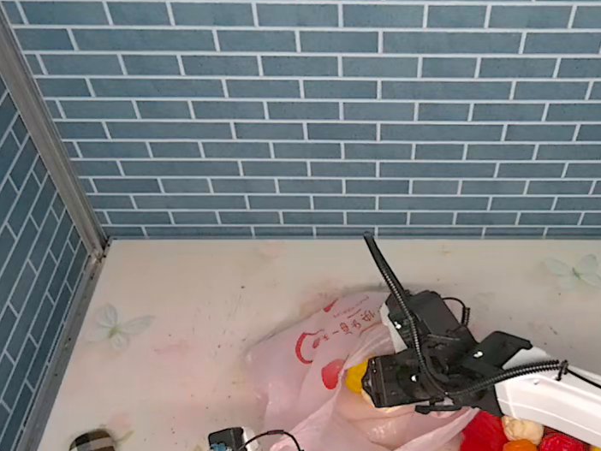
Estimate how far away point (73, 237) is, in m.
1.20
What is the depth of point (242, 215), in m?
1.23
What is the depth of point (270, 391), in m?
0.86
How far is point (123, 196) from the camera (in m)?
1.19
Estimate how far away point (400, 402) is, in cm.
80.7
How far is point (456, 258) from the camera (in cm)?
122.4
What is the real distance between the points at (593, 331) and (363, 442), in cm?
46.2
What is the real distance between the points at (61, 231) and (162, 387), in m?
0.38
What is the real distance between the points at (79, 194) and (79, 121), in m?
0.16
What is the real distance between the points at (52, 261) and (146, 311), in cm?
19.0
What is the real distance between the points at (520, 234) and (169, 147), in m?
0.69
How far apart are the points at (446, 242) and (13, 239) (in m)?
0.75
